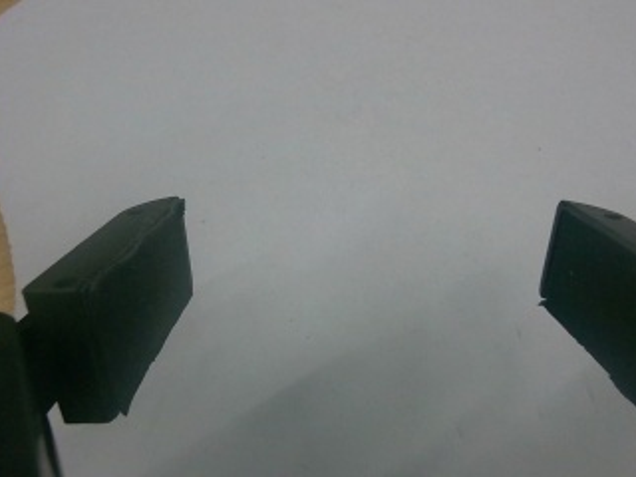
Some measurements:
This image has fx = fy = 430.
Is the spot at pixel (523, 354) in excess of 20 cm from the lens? No
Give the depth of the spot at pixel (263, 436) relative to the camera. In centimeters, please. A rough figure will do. About 12 cm
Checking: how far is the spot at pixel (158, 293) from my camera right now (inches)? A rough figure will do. About 3 in
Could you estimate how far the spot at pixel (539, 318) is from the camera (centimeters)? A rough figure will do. About 13 cm
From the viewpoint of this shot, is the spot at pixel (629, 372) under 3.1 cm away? No
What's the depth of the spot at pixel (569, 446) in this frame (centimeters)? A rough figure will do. About 11 cm
